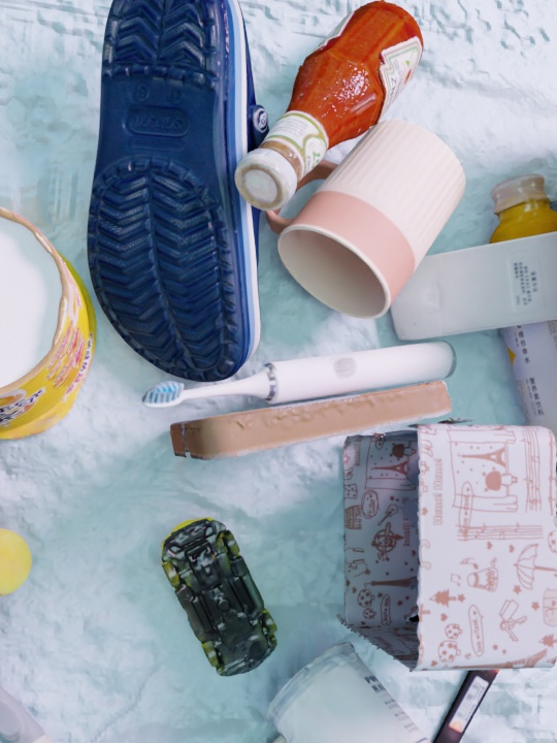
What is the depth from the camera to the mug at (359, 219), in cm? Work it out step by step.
Edge pixels: (443, 141), (311, 295)
Physical size across the view ~ 13.3 cm
Apparent size = sqrt((443 - 311)**2 + (295 - 141)**2) = 203 px
Focal length ~ 950 px
Depth = focal length * physical size / apparent size = 950 * 13.3 / 203 = 62.2 cm
